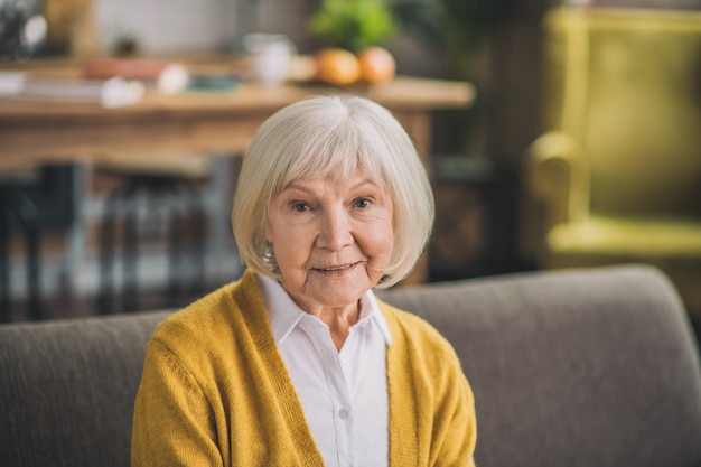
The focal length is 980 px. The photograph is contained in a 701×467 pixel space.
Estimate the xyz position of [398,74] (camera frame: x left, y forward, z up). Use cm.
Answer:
(-25, 514, 83)

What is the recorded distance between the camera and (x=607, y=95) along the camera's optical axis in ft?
11.9

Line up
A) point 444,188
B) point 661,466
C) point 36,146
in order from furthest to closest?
point 444,188 → point 36,146 → point 661,466

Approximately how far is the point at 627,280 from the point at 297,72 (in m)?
2.01

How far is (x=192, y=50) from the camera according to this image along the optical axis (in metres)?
4.90

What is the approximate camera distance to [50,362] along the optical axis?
125 centimetres

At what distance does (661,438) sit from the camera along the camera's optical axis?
1.59 metres

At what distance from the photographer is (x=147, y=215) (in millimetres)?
4426

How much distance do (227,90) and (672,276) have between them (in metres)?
1.53

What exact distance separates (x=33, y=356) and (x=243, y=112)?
1592 mm

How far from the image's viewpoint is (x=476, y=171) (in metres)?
4.58

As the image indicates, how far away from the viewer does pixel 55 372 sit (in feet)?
4.09

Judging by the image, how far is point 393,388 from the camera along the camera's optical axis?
1.05 meters

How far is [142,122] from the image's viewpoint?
103 inches

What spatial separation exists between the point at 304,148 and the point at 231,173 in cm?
362

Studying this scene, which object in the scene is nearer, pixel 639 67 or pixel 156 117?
pixel 156 117

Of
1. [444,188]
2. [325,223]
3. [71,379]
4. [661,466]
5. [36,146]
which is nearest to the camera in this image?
[325,223]

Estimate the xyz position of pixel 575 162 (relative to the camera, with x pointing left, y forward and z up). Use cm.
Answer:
(-79, 344, 25)

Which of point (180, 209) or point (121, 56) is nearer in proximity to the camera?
point (121, 56)

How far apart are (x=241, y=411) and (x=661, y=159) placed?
295 centimetres

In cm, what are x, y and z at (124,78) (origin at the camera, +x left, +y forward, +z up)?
(67, 293, 46)

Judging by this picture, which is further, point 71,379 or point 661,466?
point 661,466

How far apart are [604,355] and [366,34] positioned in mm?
1796
